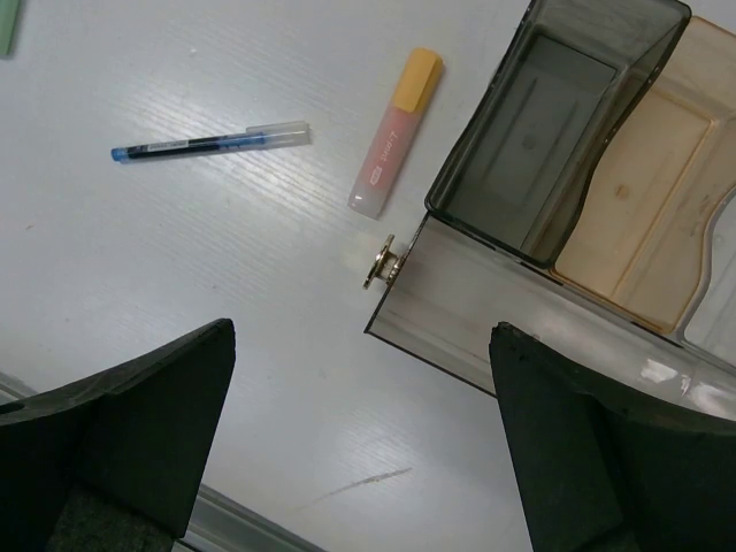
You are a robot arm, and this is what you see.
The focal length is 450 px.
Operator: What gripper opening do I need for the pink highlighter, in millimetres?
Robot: 23 millimetres.
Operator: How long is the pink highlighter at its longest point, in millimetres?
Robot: 117 millimetres.
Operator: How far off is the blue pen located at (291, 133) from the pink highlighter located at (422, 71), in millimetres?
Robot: 99 millimetres.
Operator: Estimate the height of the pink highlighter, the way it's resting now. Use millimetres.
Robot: 16 millimetres.
